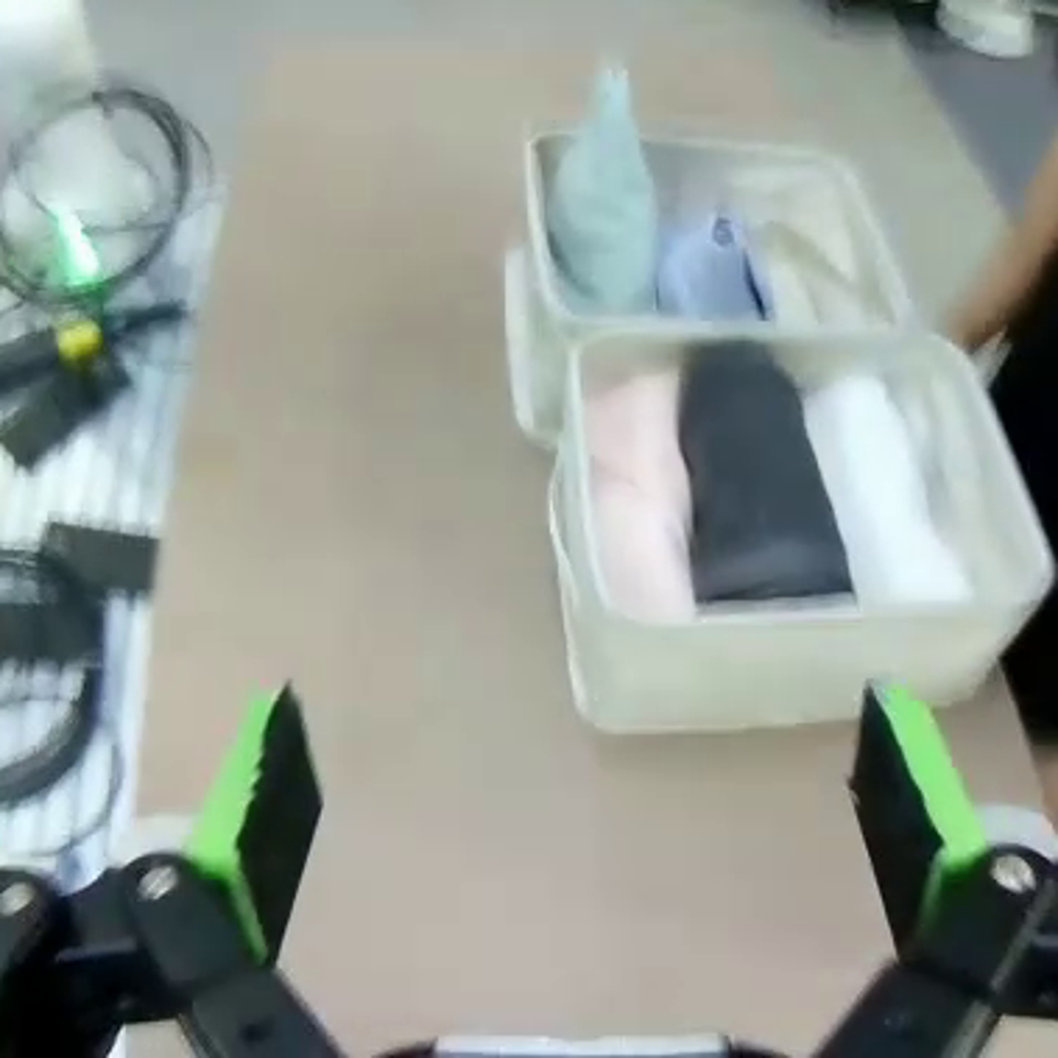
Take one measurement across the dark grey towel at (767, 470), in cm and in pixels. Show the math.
Physical size ≈ 7.8 cm
Endpoints: (691, 477), (816, 466)
Size in the image = √((816 - 691)² + (477 - 466)²) = 125 px
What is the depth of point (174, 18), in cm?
273.2
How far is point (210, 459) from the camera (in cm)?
73.0
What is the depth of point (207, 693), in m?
0.613
